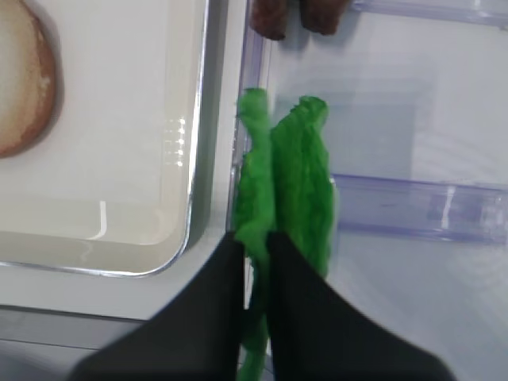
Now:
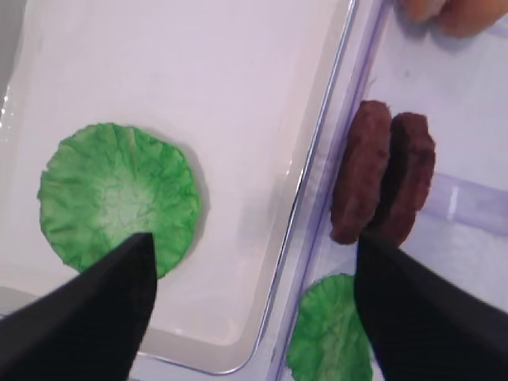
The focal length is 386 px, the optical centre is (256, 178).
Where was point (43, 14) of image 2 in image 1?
out of view
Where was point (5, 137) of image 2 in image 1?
out of view
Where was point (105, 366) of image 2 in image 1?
on the gripper
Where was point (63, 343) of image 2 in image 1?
on the gripper
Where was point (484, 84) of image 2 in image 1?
out of view
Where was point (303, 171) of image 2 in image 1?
out of view
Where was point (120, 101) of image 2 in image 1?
out of view
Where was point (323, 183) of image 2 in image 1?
out of view
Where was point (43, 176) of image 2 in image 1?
out of view
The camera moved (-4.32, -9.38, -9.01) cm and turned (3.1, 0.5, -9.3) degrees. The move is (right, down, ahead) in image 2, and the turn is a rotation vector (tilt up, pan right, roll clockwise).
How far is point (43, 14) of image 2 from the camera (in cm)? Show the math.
Same point in image 1: out of view, so can't triangulate
Depth by eye: about 30.4 cm
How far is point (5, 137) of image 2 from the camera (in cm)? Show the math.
Same point in image 1: out of view, so can't triangulate
Depth by eye: about 31.2 cm
